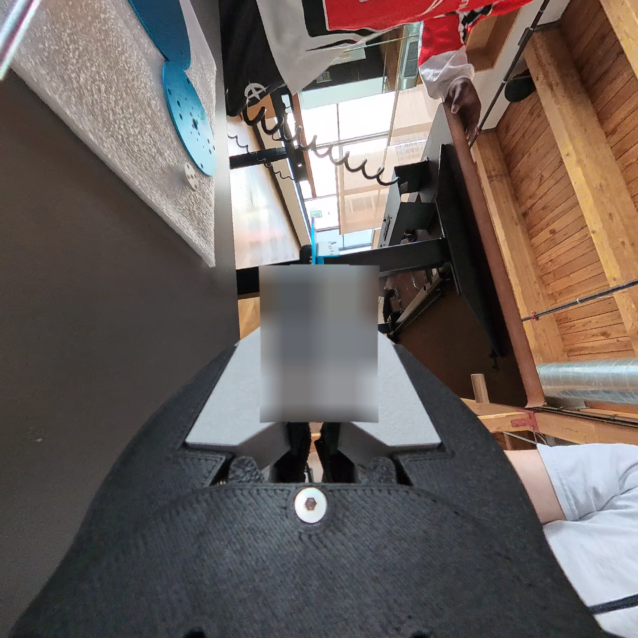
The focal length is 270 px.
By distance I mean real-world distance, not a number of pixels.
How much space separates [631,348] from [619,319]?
279 mm

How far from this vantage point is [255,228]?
300.0cm

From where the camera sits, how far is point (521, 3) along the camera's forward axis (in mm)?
583

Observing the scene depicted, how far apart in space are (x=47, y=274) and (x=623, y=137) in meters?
3.833

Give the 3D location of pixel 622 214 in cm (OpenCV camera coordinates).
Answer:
(259.1, -89.3, 228.7)

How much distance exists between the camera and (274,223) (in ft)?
13.159

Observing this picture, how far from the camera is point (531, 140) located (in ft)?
10.725

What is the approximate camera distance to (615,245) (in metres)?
2.227

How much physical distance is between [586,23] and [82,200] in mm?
4401

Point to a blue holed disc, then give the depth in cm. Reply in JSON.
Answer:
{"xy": [189, 121], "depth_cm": 21.6}

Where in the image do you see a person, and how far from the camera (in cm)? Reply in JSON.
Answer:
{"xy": [379, 20], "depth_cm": 47.9}

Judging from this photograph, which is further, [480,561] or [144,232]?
[144,232]

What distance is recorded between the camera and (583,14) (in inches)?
98.03

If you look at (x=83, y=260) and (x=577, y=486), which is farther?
(x=577, y=486)

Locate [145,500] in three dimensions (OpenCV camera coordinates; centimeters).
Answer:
(-3.5, 3.7, 5.4)

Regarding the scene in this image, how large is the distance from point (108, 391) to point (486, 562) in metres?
0.133

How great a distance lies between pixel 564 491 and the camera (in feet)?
1.097

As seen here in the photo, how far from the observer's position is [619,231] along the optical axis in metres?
2.253

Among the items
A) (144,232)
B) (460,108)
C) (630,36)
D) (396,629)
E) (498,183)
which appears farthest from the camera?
(498,183)

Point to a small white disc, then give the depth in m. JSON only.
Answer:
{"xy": [191, 176], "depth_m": 0.203}

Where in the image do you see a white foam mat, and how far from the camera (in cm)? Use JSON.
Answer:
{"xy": [103, 103], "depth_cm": 12.9}
